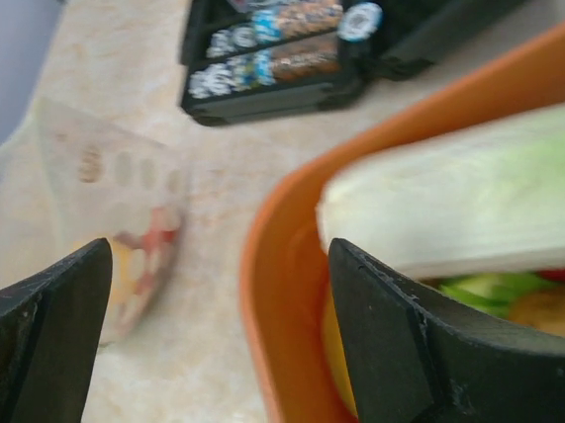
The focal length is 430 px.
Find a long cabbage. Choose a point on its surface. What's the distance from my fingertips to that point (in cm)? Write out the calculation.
Where the fingertips would meet: pixel (220, 248), depth ~ 14.9 cm
Long cabbage: pixel (516, 195), depth ~ 18.7 cm
Ahead = object depth - fingertip depth = 18.7 - 14.9 = 3.8 cm
Right of the fingertips ~ 12.9 cm
Down from the fingertips ~ -1.8 cm
Straight-line distance = sqrt(ahead**2 + right**2 + down**2) = sqrt(3.8**2 + 12.9**2 + (-1.8)**2) = 13.6 cm
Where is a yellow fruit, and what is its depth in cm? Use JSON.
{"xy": [329, 336], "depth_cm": 28.6}
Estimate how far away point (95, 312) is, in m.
0.128
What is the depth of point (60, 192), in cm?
28.3
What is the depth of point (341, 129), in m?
0.437
